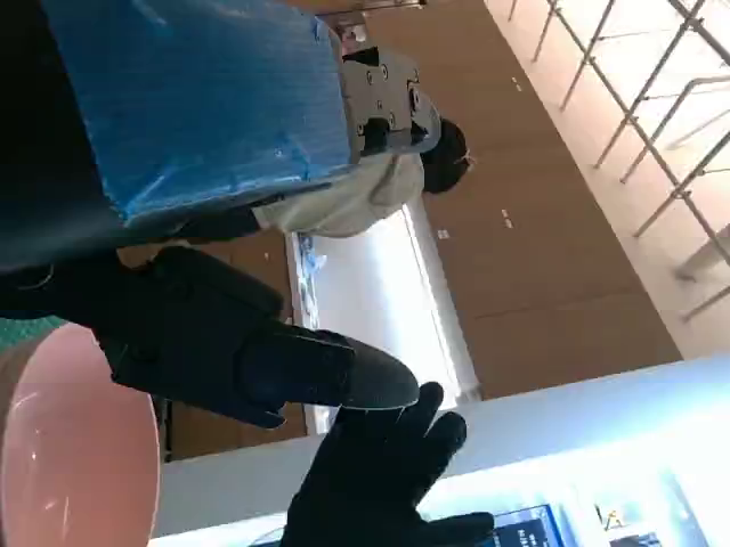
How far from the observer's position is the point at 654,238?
248.1 cm

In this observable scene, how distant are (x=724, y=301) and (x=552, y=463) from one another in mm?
1876

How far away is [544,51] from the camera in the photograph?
3.271 metres

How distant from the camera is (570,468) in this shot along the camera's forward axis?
107.4 cm

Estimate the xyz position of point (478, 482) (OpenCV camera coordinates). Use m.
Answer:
(0.270, 0.486, 1.047)

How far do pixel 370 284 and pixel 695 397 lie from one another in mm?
1405

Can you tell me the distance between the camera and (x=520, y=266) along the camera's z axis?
2.035 metres

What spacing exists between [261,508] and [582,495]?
29.62 inches

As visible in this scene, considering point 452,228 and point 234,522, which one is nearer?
point 234,522

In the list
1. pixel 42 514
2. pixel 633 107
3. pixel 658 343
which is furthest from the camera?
pixel 633 107

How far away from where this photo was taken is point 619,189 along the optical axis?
266.0 centimetres

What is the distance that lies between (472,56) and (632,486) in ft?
8.395

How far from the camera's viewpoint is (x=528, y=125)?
2468 mm

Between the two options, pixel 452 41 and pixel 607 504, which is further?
pixel 452 41

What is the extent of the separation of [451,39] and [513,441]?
8.824 ft

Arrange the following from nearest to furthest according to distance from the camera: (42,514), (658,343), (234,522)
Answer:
(42,514)
(234,522)
(658,343)

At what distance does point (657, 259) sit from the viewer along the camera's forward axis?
95.36 inches

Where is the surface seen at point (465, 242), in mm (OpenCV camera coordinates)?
(485, -162, 2122)

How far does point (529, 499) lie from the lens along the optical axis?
1.064 m

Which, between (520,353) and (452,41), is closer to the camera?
(520,353)

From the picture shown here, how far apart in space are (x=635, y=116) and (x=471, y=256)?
1.628m

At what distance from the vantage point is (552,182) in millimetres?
2261

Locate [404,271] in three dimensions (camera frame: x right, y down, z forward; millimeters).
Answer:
(202, -22, 2221)
